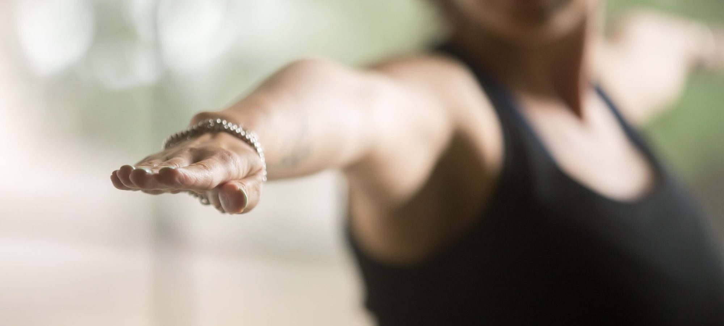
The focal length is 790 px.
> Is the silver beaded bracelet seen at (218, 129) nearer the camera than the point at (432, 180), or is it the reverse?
The silver beaded bracelet seen at (218, 129), by the look of it.
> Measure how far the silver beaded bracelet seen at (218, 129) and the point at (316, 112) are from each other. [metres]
Roughly 0.111 m.
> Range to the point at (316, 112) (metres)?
Somewhere near 0.618 m.
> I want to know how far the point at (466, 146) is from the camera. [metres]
It's roughly 0.788 m from the lens.
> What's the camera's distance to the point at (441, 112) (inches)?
Its depth is about 30.7 in.
